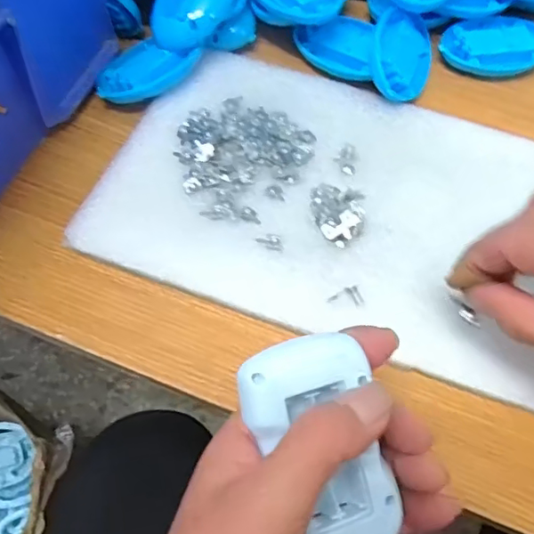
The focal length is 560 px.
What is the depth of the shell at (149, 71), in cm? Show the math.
Opposite edges: (112, 103), (200, 47)
True span ~ 7.2 cm
Span in pixels = sqrt((200 - 112)**2 + (103 - 47)**2) = 104 px
Depth = focal length * true span / span in pixels = 560 * 7.2 / 104 = 38.8 cm
